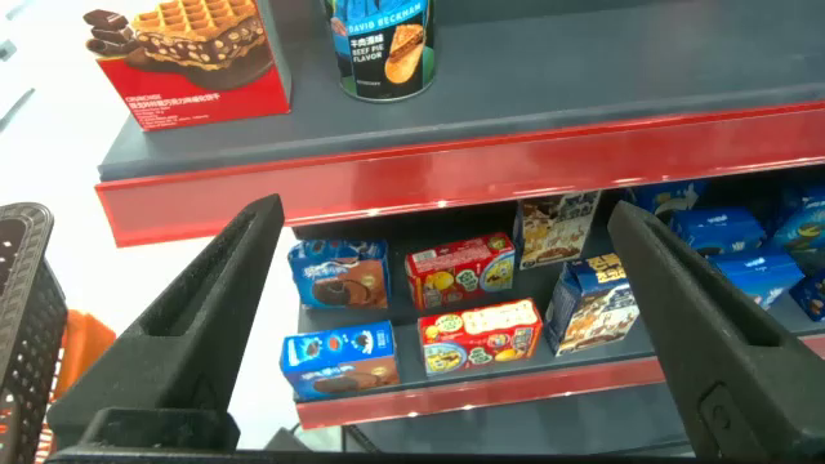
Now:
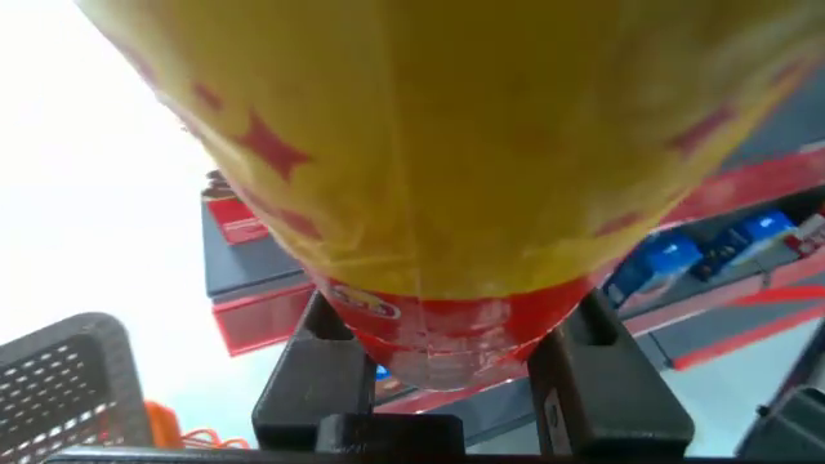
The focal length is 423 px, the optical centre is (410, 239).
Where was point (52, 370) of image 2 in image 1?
out of view
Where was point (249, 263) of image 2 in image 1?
[157, 149]
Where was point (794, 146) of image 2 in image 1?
out of view
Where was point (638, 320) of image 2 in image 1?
hidden
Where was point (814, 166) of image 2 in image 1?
out of view
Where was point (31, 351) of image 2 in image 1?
out of view
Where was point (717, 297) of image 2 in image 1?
out of view
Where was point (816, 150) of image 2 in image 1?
out of view
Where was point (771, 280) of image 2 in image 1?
out of view
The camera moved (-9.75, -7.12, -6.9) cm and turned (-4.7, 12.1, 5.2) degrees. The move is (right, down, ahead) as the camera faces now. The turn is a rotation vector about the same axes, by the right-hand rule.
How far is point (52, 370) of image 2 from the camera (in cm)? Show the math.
In image 1: out of view, so can't triangulate
Depth ≈ 30.5 cm
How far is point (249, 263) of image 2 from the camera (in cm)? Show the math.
In image 1: (157, 149)
Lens distortion: small
Corrected for the turn = (157, 149) rotated by (4.7, -12.1, -5.2) degrees = (-3, 125)
Shift in x = -3 − 249 = -252 px
Pixels from centre = -3 − 410 = -413 px
Depth = (focal length × move right − pixels from centre × move ahead) / shift = (423 × (-9.75) − (-413) × (-6.9)) / (-252) = (-4124.25 − 2849.7) / (-252) = -6973.95 / (-252) = 27.7 cm
